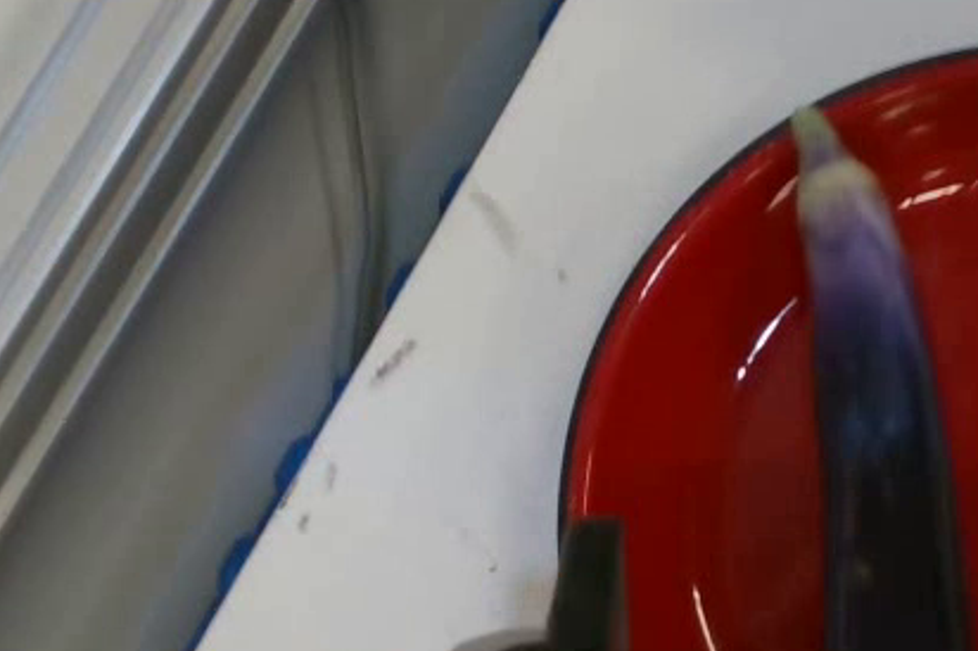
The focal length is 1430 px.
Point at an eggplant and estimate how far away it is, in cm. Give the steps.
Position in the image: (896, 585)
Endpoints: (823, 453), (946, 446)
Size in pixels = √((946 - 823)² + (453 - 446)²) = 123 px
Real size ≈ 3.0 cm
Depth = focal length · real size / size in pixels = 1430 · 3.0 / 123 = 34.9 cm
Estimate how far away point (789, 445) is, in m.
0.391
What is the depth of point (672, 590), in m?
0.385
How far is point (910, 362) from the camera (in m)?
0.355
